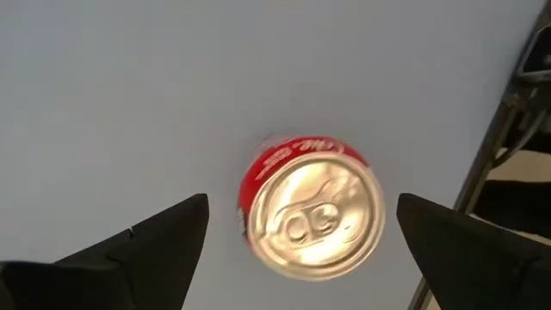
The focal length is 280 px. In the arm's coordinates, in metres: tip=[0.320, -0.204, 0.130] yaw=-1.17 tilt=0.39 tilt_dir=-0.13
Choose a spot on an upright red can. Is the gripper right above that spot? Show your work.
Upright red can: at (311, 207)
Going straight down, the gripper lands at: (303, 205)
Error right in the image ≈ 0.001 m
Error up in the image ≈ 0.001 m
Image right, in the arm's axes = (cos(yaw), sin(yaw)) = (cos(-1.17), sin(-1.17)) = (0.390, -0.921)
Image up, in the arm's axes = (-sin(yaw), cos(yaw)) = (0.921, 0.390)
Move = error right · image right + error up · image up = 0.001 · (0.390, -0.921) + 0.001 · (0.921, 0.390) = (0.001, -0.001) m
New position = tip + move = (0.320, -0.204) + (0.001, -0.001) = (0.321, -0.205) m
Distance to move = √(0.001² + (-0.001)²) = 0.001 m
Lined up (within 0.02 m)? 0.001 < 0.02, so yes
